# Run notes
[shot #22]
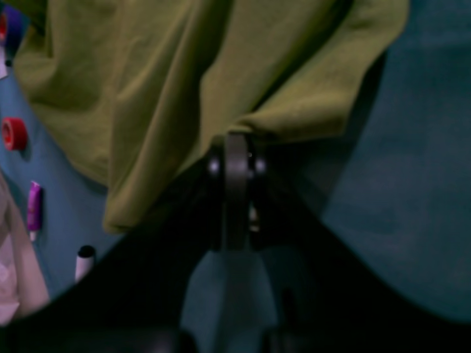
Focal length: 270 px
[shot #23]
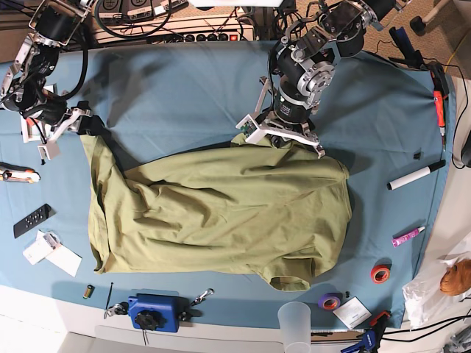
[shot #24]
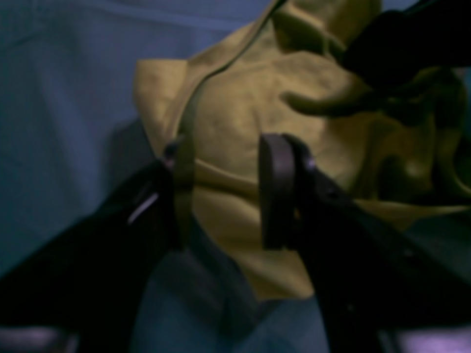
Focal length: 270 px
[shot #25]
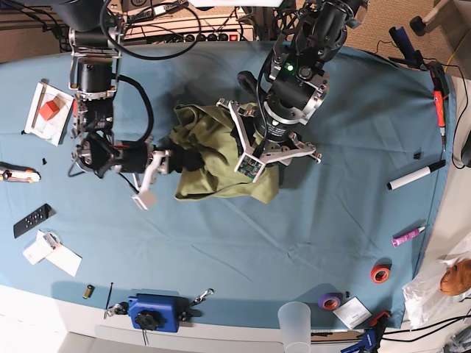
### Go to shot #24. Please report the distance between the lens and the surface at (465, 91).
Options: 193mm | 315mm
193mm

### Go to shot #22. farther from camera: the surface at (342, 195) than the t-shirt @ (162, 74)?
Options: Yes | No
No

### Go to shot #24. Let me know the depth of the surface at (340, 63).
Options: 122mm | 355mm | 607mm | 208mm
208mm

